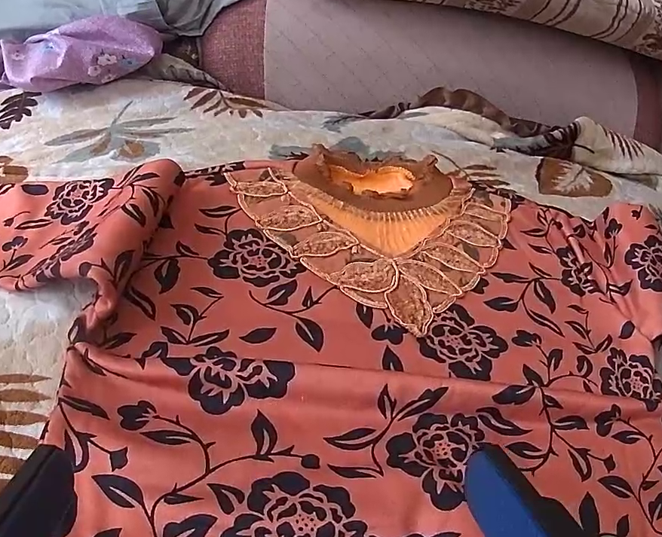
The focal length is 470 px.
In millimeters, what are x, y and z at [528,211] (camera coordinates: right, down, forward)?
(215, -65, 469)

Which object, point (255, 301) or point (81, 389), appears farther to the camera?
point (255, 301)

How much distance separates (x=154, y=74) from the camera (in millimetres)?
580

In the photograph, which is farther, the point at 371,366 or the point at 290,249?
the point at 290,249

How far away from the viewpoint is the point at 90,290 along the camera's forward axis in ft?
1.05

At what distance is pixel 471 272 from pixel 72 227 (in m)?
0.35

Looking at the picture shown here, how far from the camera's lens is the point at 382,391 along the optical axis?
271mm

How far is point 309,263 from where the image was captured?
36.7 centimetres

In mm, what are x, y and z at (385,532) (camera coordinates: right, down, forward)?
(33, 136, 213)

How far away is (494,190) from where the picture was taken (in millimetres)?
474

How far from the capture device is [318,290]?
1.142 ft

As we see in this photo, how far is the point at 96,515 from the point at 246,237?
0.819 feet

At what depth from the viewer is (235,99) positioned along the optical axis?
59.0cm

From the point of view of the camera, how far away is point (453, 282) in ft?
1.24

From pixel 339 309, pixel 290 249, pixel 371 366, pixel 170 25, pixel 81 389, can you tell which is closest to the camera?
pixel 81 389

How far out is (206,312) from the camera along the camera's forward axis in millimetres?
318

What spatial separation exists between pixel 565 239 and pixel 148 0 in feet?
1.96

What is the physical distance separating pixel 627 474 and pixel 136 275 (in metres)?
0.40

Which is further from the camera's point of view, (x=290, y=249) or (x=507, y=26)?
(x=507, y=26)

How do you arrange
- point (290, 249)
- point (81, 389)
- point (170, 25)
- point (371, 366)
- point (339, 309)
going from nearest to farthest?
1. point (81, 389)
2. point (371, 366)
3. point (339, 309)
4. point (290, 249)
5. point (170, 25)

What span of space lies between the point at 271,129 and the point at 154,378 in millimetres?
364

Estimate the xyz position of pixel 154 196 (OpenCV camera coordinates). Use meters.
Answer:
(-0.138, -0.059, 0.344)

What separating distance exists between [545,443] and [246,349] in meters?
0.21
